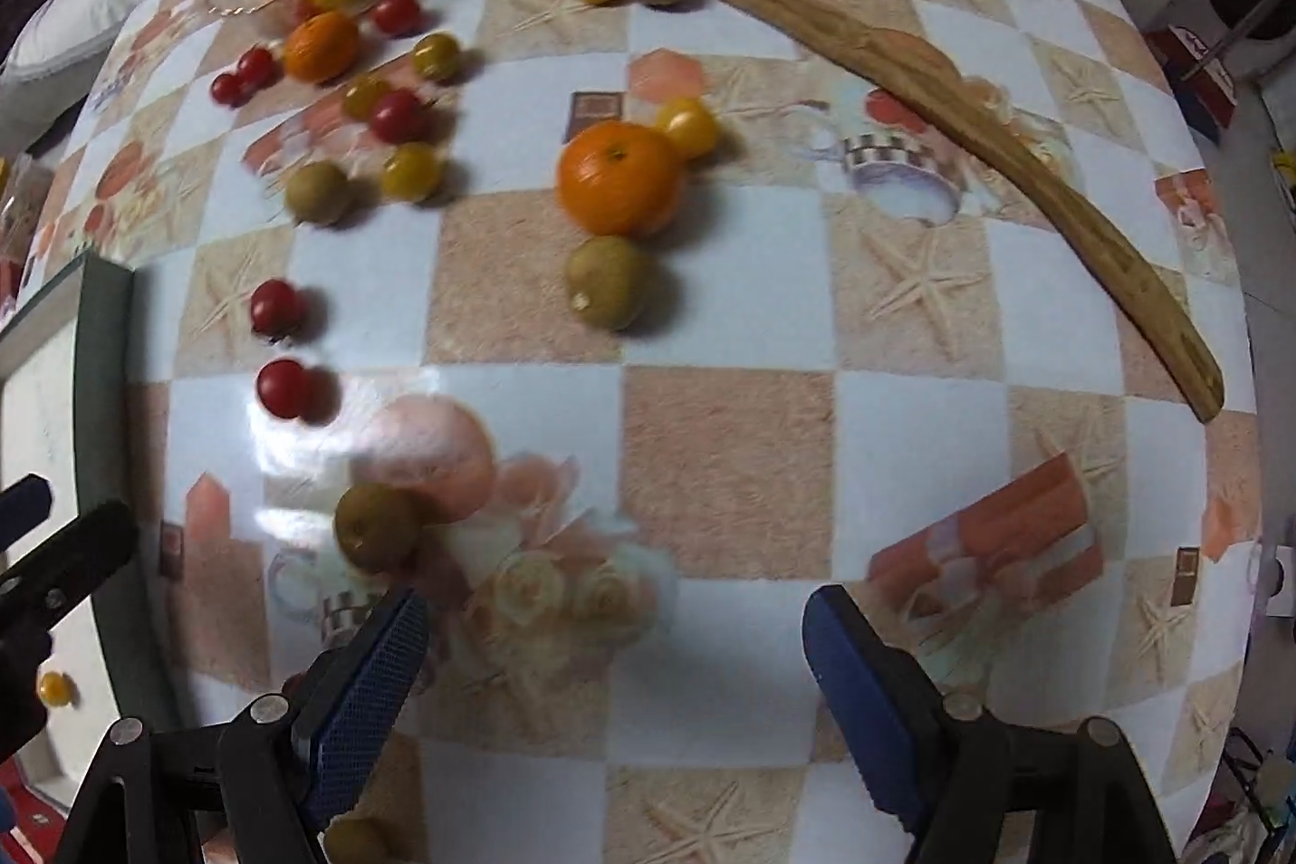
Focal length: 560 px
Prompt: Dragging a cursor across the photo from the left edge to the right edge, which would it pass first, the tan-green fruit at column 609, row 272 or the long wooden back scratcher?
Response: the tan-green fruit

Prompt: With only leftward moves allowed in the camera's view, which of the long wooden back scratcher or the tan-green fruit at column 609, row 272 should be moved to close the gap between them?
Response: the long wooden back scratcher

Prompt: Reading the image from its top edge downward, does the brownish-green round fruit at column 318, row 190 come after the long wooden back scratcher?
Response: yes

